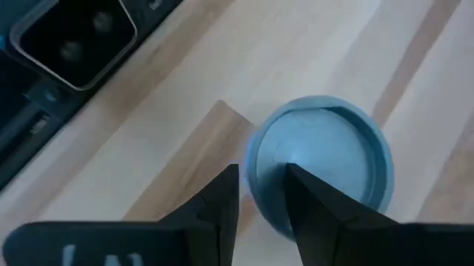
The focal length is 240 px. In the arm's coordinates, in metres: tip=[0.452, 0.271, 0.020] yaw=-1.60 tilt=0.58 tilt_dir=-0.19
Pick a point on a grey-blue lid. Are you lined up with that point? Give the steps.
Grey-blue lid: pixel (318, 134)
Spot straight below the gripper: (262, 175)
Gap right in the image ≈ 0.023 m
Gap up in the image ≈ 0.018 m
Image right, in the arm's axes = (cos(yaw), sin(yaw)) = (cos(-1.60), sin(-1.60)) = (-0.029, -1.000)
Image up, in the arm's axes = (-sin(yaw), cos(yaw)) = (1.000, -0.029)
Move = gap right * image right + gap up * image up = 0.023 * (-0.029, -1.000) + 0.018 * (1.000, -0.029) = (0.017, -0.024) m
New position = tip + move = (0.452, 0.271) + (0.017, -0.024) = (0.469, 0.247) m
Distance to move = sqrt(0.017^2 + (-0.024)^2) = 0.029 m
Lined up (within 0.02 m)? 0.029 >= 0.02, so no
